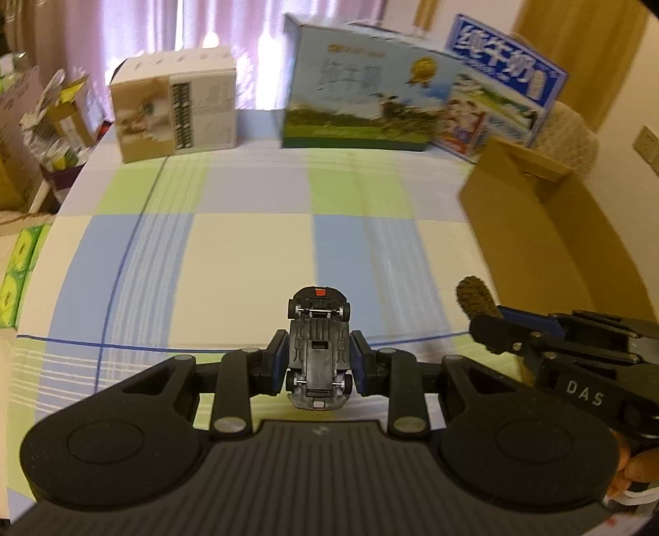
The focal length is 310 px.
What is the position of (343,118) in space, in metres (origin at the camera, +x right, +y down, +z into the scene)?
(0.034, -0.222, 0.436)

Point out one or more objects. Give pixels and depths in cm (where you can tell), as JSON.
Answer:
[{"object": "small black toy car", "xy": [319, 351], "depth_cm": 14.1}, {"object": "checked tablecloth", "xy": [247, 248], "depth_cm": 33.2}, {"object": "hair tie", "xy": [474, 295]}]

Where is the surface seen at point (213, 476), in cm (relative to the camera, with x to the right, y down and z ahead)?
(-2.0, 3.9, 4.4)

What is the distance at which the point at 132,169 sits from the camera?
372 mm

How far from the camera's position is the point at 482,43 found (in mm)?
375

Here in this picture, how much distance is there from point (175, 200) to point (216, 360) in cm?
21.4

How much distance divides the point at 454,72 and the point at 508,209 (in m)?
0.25

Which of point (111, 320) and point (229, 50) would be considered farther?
point (229, 50)

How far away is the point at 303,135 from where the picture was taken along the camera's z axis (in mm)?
444

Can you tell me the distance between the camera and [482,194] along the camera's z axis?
1.301 feet

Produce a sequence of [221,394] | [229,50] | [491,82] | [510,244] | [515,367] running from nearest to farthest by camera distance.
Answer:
[221,394], [515,367], [510,244], [229,50], [491,82]

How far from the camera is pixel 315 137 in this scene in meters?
0.45

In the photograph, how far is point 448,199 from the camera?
45.9cm

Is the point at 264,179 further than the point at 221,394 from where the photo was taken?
Yes

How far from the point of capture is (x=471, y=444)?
0.05 metres

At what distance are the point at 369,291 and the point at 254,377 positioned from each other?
241 mm

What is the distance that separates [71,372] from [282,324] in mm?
220

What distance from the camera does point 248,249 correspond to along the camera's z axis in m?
0.33
